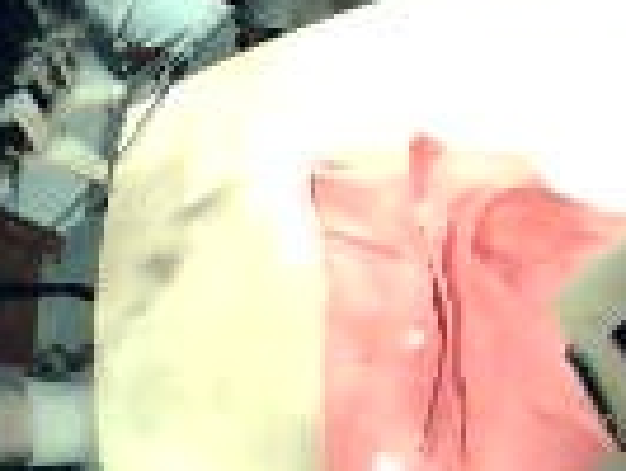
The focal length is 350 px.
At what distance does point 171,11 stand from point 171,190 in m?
0.83

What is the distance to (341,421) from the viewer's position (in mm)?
229

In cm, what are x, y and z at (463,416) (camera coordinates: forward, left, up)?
(18.0, -8.2, -10.7)

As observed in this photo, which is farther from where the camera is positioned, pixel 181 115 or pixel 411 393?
pixel 181 115

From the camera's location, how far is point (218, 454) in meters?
0.28

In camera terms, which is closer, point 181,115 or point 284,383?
point 284,383

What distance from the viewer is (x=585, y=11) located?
0.25 m

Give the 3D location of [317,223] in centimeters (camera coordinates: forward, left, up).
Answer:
(27.6, -0.3, 0.9)

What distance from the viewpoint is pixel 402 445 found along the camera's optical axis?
19.6 cm

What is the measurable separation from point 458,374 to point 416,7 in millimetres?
377

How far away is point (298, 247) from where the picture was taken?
0.30 meters

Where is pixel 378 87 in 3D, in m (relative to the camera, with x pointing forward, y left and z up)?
(0.322, -0.060, 0.144)

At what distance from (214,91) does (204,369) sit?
1.051 feet

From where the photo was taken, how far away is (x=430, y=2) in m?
0.34

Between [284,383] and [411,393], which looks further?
[284,383]

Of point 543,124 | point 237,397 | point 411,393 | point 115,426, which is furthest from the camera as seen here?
point 115,426

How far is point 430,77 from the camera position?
0.30 meters

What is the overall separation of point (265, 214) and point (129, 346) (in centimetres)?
20.4

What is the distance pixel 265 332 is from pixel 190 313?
8.6cm

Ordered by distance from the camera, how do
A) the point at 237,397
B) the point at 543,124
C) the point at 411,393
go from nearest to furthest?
the point at 411,393 < the point at 543,124 < the point at 237,397

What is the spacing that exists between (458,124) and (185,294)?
0.29 meters

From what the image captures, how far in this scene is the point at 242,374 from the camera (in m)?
0.29

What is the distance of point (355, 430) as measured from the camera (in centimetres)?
21.9
